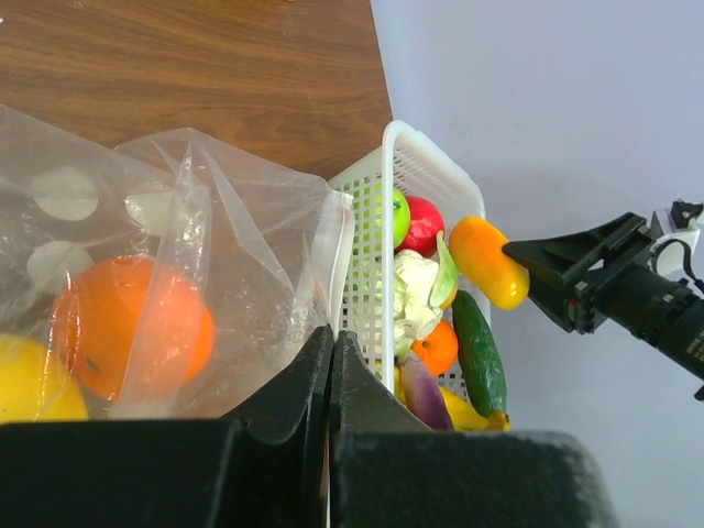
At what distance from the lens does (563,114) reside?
54.3cm

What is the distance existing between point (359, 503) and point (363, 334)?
0.319m

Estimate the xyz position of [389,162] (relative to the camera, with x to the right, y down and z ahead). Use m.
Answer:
(0.026, -0.087, 0.357)

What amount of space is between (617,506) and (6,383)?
75.7 centimetres

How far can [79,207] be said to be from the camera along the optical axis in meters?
0.240

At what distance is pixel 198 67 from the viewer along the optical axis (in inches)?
12.99

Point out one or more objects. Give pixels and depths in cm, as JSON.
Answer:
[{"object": "bag", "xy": [243, 253], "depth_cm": 28.3}, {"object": "yellow-orange fruit", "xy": [486, 263], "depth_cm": 45.4}]

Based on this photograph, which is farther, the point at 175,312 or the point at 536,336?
the point at 536,336

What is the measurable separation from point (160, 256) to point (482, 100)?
1.645ft

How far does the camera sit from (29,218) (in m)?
0.223

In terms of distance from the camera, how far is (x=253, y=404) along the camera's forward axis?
84 millimetres

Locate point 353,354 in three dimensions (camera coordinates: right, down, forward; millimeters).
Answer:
(-1, 24, 117)

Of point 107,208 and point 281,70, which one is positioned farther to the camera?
point 281,70

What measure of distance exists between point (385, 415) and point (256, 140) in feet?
1.120

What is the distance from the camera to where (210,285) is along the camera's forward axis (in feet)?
0.881

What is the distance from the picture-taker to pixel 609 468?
2.027 feet

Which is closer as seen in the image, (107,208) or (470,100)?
(107,208)

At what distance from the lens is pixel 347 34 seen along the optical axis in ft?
1.689
